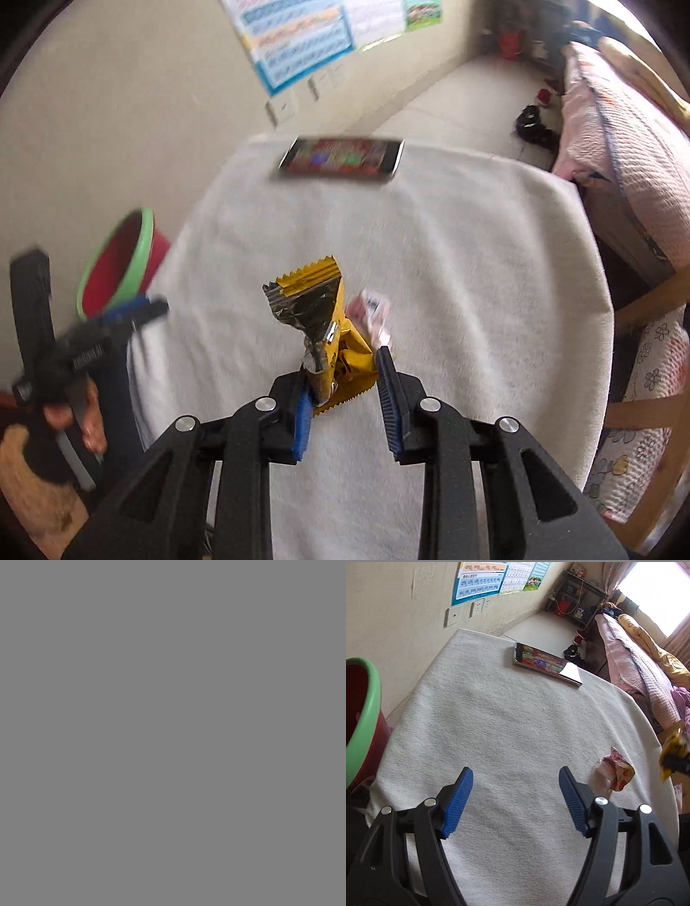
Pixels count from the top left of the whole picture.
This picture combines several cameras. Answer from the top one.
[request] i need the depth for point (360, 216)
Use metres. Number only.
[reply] 0.274
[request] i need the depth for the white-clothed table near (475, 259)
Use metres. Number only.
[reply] 0.227
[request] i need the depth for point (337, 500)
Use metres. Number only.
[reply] 0.173
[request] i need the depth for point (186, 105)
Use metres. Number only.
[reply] 0.434
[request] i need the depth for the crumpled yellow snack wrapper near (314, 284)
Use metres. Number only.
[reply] 0.085
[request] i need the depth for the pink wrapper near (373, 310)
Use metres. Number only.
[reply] 0.187
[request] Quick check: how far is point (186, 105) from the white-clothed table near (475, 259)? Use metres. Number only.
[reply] 0.689
